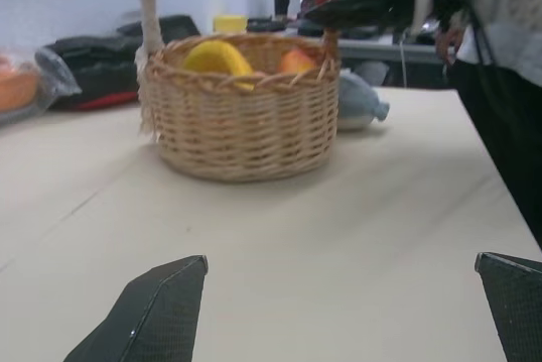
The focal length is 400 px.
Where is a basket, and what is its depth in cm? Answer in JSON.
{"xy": [224, 128], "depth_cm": 35.8}
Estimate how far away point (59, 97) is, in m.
0.588
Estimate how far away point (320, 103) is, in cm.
37.6
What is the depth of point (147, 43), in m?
0.410
